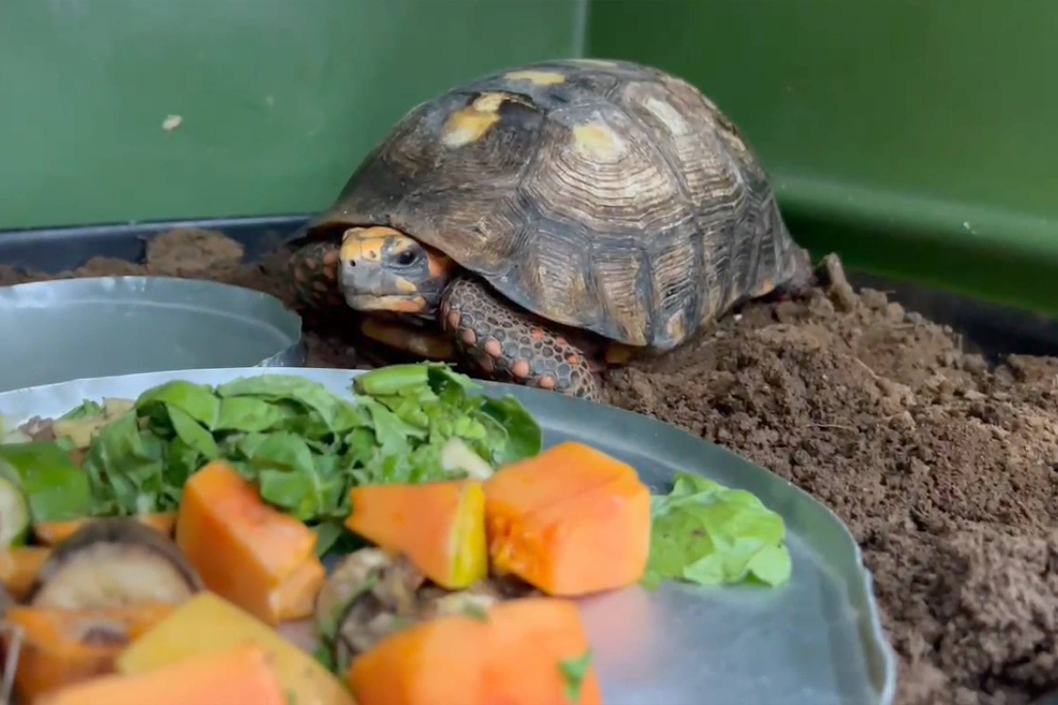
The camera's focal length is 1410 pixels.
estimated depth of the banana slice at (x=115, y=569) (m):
0.323
